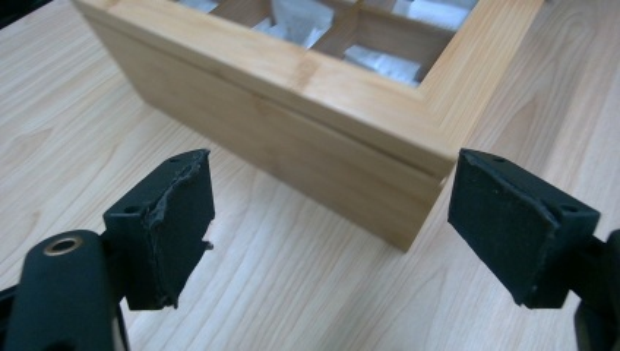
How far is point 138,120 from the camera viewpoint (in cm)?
24.4

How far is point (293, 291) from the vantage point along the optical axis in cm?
16.8

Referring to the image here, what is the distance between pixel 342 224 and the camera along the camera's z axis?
0.185 m

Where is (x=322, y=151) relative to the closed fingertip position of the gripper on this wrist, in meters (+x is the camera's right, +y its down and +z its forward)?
(-0.004, -0.013, 0.032)

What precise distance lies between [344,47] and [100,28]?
0.493ft

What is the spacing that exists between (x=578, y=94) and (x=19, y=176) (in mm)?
400

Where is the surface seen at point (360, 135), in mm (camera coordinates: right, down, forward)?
(19, -15, 118)

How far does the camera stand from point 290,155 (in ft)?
0.547

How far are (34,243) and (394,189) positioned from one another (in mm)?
219

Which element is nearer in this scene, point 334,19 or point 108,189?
point 334,19

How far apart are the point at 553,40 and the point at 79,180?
374 mm

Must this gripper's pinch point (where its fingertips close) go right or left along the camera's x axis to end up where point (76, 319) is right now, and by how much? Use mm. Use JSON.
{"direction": "left", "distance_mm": 46}

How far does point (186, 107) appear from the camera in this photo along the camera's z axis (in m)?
0.207

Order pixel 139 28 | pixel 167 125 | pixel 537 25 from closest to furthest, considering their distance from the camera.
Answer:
pixel 139 28 < pixel 167 125 < pixel 537 25

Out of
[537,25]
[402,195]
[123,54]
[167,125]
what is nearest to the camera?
[402,195]

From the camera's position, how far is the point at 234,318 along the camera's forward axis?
0.163 meters

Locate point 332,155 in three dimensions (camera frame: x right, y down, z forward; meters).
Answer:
(0.010, -0.009, 0.141)

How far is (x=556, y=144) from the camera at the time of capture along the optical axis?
0.202 meters

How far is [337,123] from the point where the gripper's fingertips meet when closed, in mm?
24

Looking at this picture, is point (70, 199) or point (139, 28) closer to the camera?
point (139, 28)

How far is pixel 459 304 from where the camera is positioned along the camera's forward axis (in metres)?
0.158

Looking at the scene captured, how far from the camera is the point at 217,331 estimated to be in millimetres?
160

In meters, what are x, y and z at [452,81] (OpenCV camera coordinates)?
(0.053, -0.035, 0.118)

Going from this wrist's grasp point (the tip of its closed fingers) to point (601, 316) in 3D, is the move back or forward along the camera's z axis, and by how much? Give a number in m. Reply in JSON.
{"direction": "back", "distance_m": 0.052}

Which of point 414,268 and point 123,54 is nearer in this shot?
point 414,268

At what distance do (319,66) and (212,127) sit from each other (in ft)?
0.338

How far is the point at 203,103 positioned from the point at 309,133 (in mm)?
80
